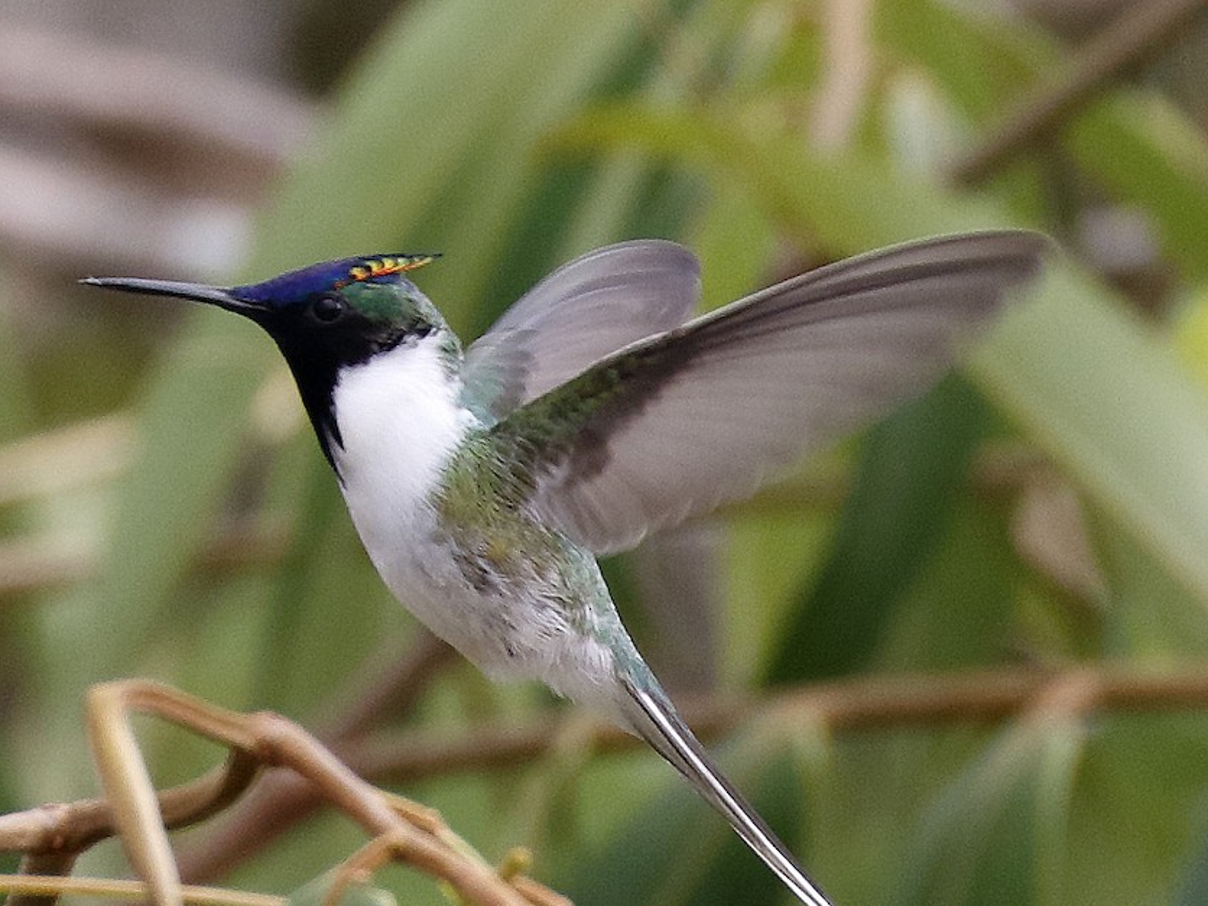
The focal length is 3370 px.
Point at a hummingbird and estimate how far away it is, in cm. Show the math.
Location: (598, 439)
Edge pixels: (84, 279), (1035, 272)
Size in the image = sqrt((1035 - 84)^2 + (279 - 272)^2) = 951 px
Actual size: about 8.1 cm
Distance = focal length * actual size / size in the image = 3370 * 8.1 / 951 = 28.7 cm
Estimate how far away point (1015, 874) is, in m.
0.363
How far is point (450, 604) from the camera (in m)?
0.287
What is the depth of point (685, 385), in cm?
27.4
